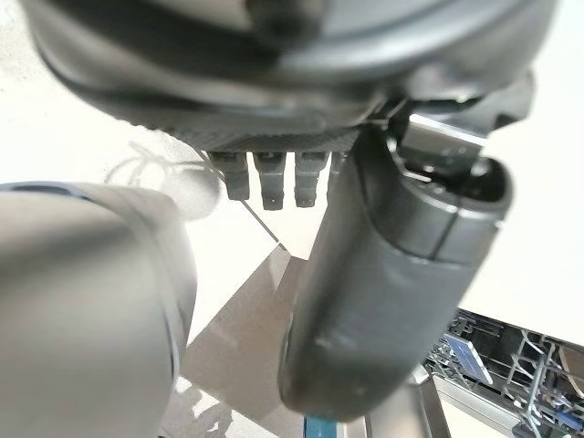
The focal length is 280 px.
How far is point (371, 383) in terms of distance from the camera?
0.233 ft

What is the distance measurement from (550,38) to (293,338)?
165 mm

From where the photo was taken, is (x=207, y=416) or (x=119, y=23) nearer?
(x=119, y=23)

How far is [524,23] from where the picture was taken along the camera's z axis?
0.043 m

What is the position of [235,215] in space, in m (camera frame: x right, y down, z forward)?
(-0.183, -0.040, 0.745)

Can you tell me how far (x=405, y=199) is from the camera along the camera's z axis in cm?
4.4

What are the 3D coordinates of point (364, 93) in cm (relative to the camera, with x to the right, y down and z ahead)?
(1.1, -2.5, 5.1)

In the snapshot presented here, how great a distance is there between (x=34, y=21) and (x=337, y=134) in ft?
0.199

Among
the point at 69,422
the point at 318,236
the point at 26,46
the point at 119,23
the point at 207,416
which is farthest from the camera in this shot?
the point at 207,416

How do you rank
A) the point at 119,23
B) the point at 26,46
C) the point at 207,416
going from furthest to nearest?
the point at 207,416 > the point at 26,46 > the point at 119,23

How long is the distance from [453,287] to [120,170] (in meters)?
0.720

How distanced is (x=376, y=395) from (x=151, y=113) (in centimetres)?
8.7

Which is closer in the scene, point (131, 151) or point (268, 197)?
point (268, 197)

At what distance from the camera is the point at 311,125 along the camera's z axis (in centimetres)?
6.0

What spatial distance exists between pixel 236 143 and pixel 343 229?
48 mm

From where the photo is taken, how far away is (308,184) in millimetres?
148

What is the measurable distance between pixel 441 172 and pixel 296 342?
0.181 ft

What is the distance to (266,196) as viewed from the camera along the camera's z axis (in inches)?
6.36

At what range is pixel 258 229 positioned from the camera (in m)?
0.783

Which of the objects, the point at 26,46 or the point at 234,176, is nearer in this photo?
the point at 234,176

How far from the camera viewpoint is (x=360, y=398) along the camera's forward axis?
0.077 meters

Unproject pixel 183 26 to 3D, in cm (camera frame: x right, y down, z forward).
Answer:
(-1.8, -3.1, 4.2)

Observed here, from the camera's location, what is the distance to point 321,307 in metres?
0.062
